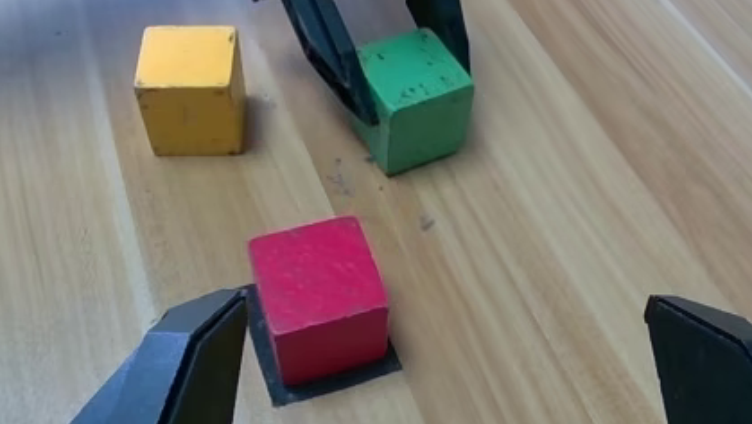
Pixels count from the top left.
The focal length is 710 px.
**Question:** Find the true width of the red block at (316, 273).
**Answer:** About 40 mm

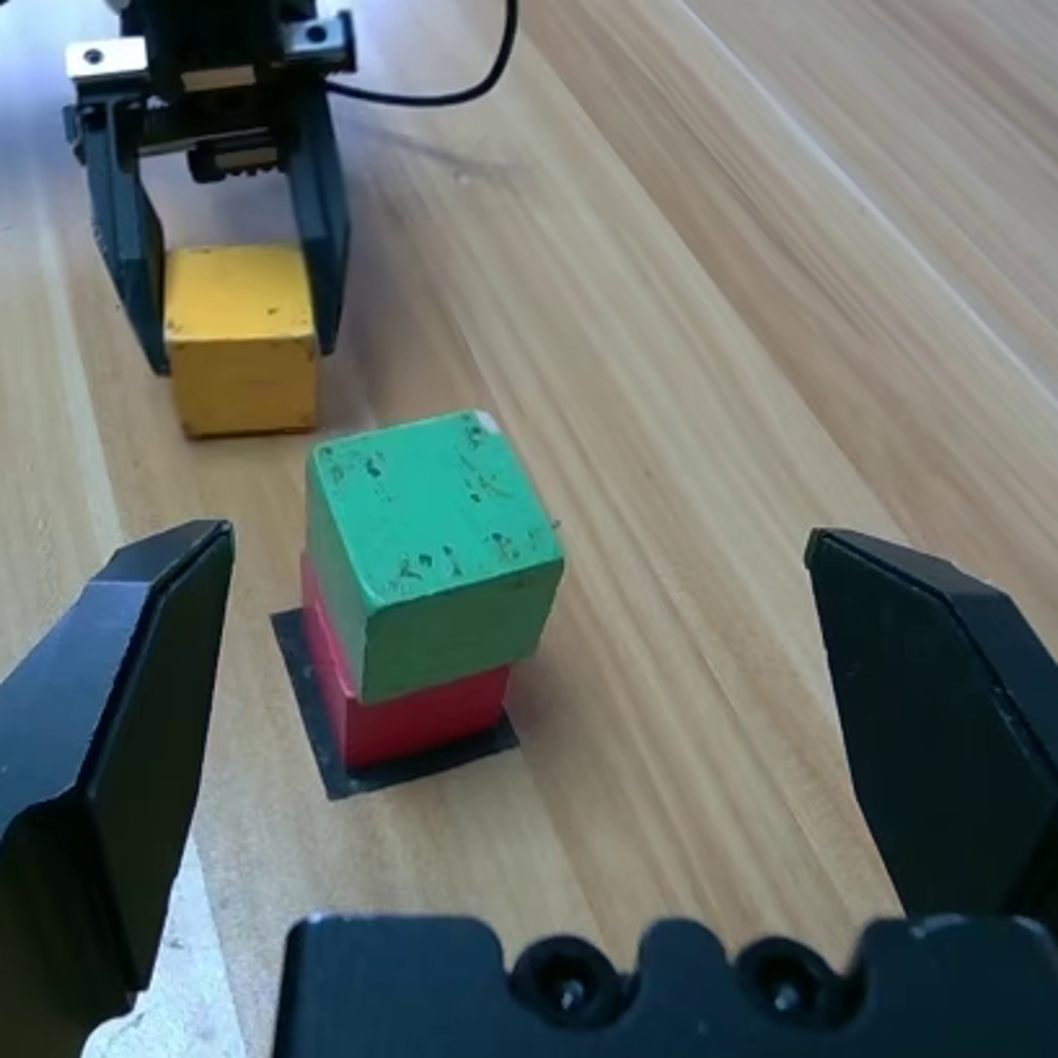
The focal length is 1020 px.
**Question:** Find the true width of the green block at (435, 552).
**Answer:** About 48 mm

